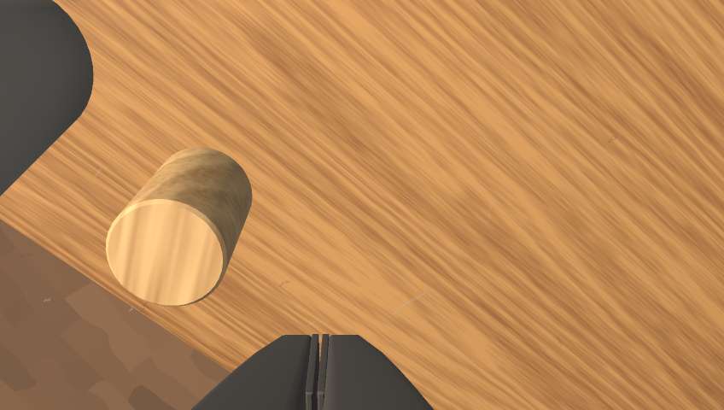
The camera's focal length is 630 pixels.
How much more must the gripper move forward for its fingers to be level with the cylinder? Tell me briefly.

About 4.5 cm along the axis.

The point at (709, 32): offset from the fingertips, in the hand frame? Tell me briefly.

That's 12.0 cm right, 5.5 cm up and 9.4 cm forward.

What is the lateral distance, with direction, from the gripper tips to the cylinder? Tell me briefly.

4.0 cm left or so.

